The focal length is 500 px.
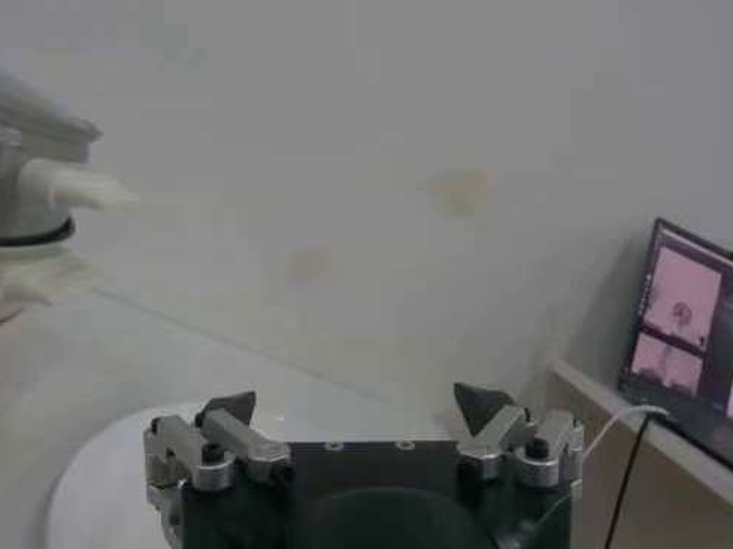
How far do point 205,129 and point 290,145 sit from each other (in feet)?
0.368

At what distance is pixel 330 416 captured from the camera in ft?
1.941

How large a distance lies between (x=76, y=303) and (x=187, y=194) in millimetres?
193

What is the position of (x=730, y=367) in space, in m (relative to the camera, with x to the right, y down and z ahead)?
(0.521, 0.134, 0.735)

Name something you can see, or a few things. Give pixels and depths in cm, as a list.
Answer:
- laptop screen [727, 349]: 73.8 cm

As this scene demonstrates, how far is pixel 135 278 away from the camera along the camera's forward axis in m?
0.646

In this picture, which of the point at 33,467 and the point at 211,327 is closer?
the point at 33,467

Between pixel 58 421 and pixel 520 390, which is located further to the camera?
pixel 520 390

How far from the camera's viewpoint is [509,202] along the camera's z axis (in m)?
0.724

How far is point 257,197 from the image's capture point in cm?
66.1

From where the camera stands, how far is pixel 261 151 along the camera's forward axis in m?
0.653

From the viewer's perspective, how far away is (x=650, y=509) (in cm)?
52.7

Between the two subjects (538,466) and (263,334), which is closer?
(538,466)

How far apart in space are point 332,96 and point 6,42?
0.404 metres

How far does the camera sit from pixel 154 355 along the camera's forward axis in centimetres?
54.0

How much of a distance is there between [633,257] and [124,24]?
781 millimetres

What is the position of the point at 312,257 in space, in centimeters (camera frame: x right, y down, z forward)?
(-7.6, -2.4, 68.6)

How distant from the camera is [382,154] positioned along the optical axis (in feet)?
2.236
